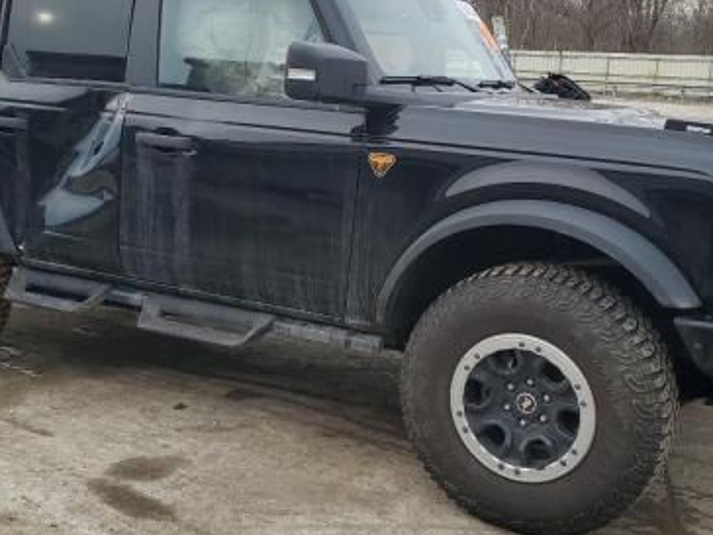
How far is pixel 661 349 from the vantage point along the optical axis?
11.0 ft

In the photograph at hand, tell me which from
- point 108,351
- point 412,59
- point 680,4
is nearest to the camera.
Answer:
point 412,59

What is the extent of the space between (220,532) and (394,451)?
3.46 ft

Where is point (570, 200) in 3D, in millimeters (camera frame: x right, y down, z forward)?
(747, -232, 3440)

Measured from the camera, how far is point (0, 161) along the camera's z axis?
4.75 meters

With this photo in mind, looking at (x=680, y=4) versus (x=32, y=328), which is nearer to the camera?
(x=32, y=328)

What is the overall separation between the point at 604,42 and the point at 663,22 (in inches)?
209

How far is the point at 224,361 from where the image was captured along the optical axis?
18.0 feet

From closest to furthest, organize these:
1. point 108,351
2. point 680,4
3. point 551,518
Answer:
point 551,518 < point 108,351 < point 680,4

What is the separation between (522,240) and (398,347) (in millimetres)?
693

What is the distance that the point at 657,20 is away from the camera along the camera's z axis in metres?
55.1

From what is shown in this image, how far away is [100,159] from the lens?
4.43 m

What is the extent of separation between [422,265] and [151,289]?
138 centimetres

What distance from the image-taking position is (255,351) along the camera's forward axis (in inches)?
225

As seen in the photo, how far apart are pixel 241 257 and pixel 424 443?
3.61 feet

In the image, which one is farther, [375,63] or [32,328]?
[32,328]

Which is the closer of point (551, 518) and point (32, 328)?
point (551, 518)

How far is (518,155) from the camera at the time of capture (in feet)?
11.5

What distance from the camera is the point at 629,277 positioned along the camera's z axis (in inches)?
140

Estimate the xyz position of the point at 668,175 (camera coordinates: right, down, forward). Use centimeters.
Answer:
(103, -30, 326)

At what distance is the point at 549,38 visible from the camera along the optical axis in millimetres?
46018

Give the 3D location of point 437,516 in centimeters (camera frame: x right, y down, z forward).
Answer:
(30, 93, 369)

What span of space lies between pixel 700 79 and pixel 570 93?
37.5 metres
